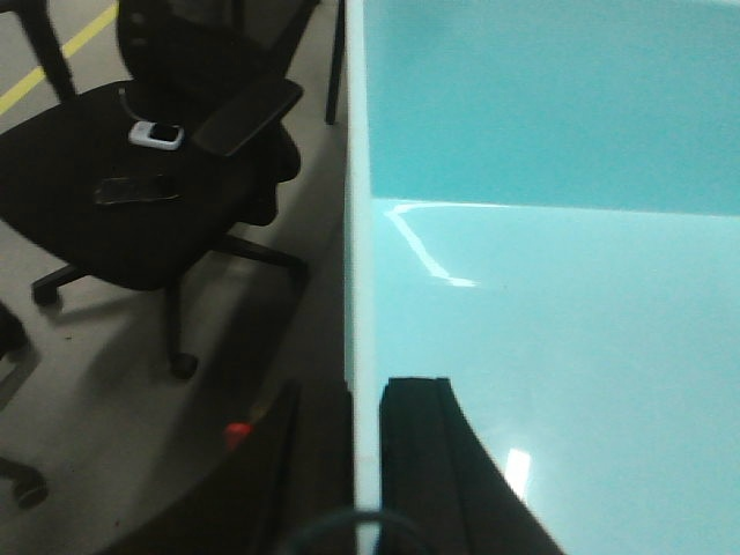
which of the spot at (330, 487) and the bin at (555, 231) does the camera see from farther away the bin at (555, 231)
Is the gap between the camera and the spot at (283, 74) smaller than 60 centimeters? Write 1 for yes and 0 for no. 0
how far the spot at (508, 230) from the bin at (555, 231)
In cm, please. roughly 2.0 centimeters
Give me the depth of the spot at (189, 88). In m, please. roughly 1.204 meters
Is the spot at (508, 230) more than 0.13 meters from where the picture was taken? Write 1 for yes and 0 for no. 1
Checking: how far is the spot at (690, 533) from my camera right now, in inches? roughly 7.8 inches
